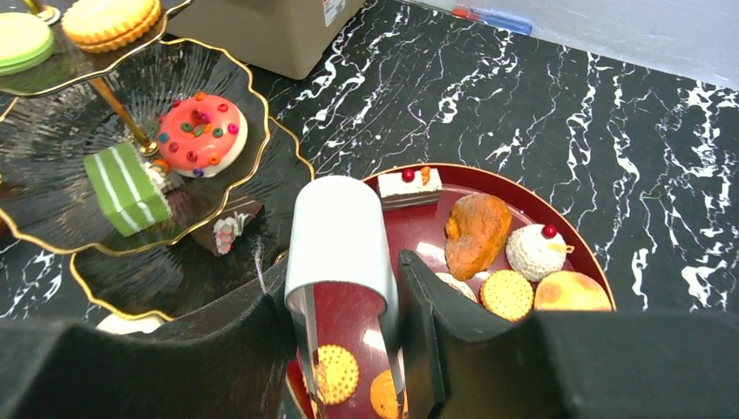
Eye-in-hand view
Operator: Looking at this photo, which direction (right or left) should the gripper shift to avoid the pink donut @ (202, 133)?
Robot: Right.
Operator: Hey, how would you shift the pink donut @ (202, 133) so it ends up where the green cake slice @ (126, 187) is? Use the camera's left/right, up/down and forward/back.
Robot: 4.3 centimeters left, 4.1 centimeters down and 2.1 centimeters back.
